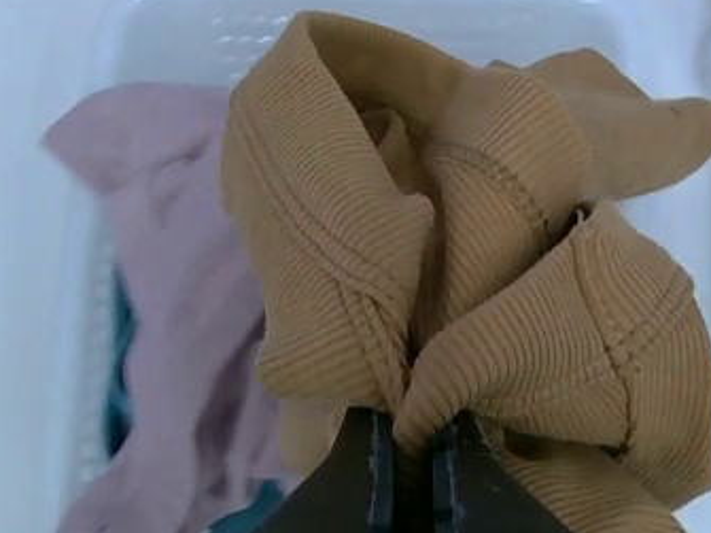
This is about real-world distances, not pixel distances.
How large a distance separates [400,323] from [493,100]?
45 mm

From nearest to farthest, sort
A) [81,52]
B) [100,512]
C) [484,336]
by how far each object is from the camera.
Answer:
[484,336] < [100,512] < [81,52]

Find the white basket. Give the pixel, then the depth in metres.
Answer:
(147, 11), 0.422 metres

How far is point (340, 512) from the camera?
89 mm

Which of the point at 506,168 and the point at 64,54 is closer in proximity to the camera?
the point at 506,168

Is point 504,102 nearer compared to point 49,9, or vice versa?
point 504,102

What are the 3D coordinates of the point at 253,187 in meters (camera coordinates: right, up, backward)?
(-0.017, 0.013, -0.143)

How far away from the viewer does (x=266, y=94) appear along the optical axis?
0.143 metres

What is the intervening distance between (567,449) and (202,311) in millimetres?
213

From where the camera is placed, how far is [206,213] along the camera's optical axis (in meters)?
0.341

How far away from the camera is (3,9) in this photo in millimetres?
546

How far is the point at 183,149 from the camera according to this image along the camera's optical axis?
0.361 metres

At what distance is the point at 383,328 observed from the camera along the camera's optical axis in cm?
12.4

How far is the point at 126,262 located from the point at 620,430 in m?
0.266

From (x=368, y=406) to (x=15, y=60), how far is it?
481mm

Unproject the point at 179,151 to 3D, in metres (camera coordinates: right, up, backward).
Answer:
(-0.074, 0.048, -0.362)

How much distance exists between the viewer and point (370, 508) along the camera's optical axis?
91 millimetres

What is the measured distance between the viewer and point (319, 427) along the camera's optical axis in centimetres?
14.3
